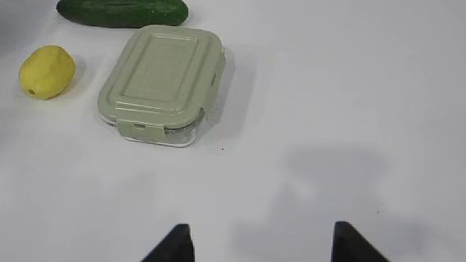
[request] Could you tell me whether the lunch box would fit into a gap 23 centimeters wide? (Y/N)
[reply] Y
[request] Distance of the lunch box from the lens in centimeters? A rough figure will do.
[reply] 40 centimeters
